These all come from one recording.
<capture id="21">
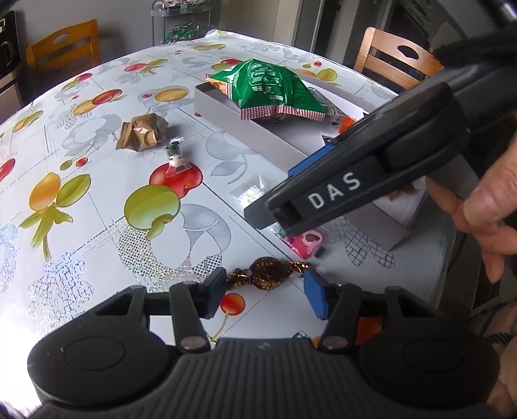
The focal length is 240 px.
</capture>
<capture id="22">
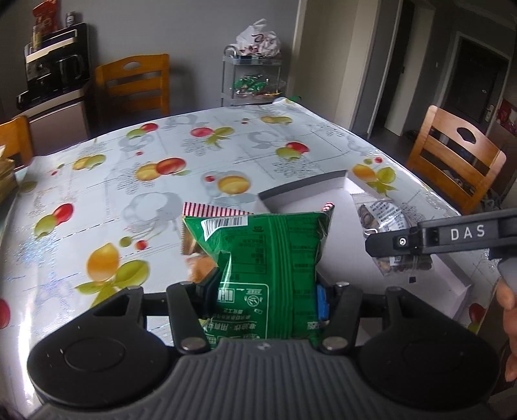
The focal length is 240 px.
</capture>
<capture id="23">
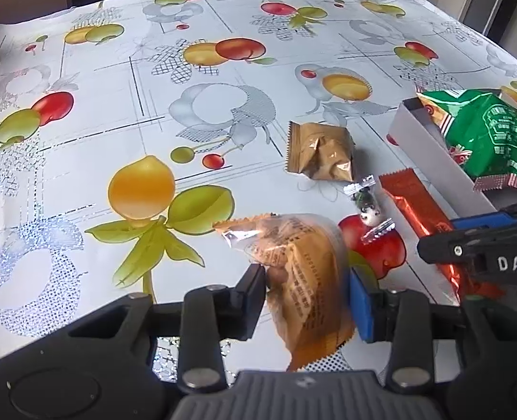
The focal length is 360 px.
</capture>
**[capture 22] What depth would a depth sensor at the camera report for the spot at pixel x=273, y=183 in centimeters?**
~42 centimeters

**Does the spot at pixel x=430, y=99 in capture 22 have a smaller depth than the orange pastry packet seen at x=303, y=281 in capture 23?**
no

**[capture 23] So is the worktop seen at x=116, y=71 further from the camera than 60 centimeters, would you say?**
no

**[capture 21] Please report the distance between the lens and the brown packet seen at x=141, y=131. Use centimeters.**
~23 centimeters

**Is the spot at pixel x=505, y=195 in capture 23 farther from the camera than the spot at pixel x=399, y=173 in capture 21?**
yes

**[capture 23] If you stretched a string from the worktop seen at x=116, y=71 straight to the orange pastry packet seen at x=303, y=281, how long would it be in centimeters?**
~33 centimeters

